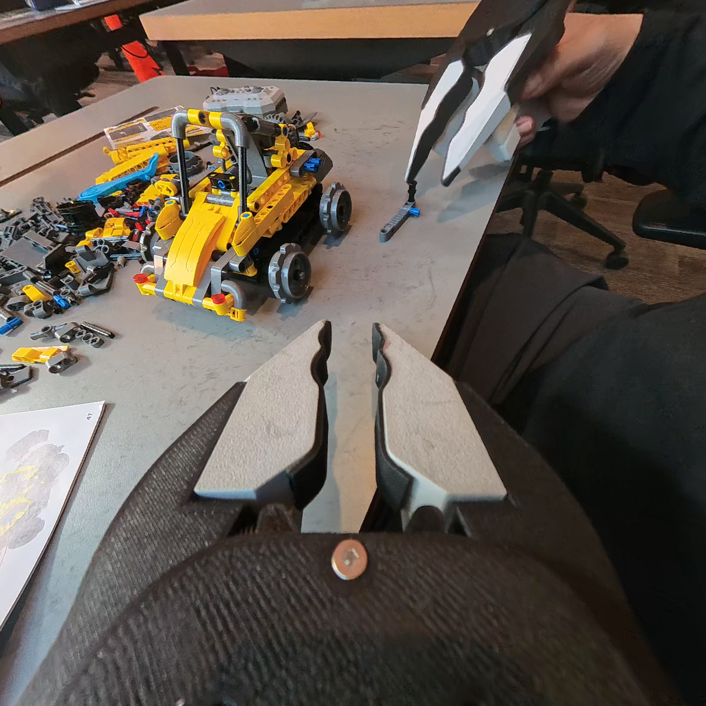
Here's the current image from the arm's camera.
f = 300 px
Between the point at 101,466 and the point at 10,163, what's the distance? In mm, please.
Approximately 553 millimetres.
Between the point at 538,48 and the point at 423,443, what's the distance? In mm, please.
Approximately 279 millimetres.
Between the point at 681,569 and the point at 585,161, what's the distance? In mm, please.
Approximately 1047 millimetres.
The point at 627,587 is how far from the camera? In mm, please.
It's roughly 100 millimetres from the lens.
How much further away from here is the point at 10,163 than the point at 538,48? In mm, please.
By about 227 millimetres.
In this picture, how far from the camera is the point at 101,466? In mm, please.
160 millimetres from the camera.
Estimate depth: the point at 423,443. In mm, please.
Approximately 75 millimetres.
